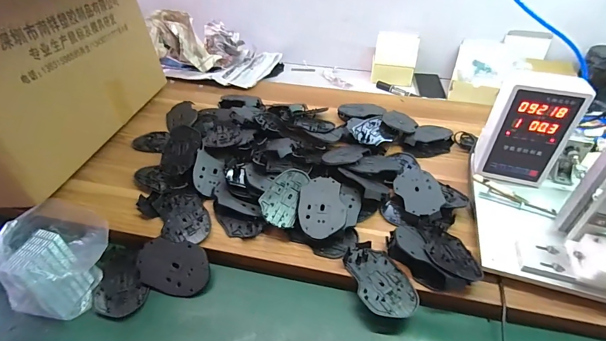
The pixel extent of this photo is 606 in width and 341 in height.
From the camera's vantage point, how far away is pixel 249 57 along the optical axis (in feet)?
3.579

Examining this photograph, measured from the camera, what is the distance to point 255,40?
3.548ft

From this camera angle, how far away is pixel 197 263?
480mm

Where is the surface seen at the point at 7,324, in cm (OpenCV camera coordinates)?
(-38.7, 20.2, 42.7)

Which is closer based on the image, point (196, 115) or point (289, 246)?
point (289, 246)

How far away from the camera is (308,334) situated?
426 millimetres

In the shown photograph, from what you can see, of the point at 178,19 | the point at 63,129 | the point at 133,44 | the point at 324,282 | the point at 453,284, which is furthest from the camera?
the point at 178,19

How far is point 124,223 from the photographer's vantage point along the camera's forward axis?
52.6cm

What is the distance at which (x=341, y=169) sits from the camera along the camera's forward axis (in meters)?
0.584

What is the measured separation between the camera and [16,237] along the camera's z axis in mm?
406

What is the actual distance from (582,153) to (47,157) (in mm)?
961

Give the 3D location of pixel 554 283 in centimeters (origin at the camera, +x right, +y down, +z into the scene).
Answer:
(32.8, 14.7, 42.5)

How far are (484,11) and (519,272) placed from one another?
0.787 m

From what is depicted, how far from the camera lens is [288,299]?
46.0 cm

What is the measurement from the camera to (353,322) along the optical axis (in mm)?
435

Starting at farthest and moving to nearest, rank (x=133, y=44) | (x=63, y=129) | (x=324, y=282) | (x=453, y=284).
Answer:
(x=133, y=44), (x=63, y=129), (x=324, y=282), (x=453, y=284)

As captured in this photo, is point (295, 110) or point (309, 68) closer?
point (295, 110)

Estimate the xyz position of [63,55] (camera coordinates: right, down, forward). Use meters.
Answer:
(-0.408, -0.195, 0.556)

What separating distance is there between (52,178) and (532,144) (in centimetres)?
87.7

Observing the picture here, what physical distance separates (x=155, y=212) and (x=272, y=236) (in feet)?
0.667

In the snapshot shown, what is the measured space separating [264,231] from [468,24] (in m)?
0.865

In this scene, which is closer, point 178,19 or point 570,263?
point 570,263

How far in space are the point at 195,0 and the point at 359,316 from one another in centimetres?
95.0
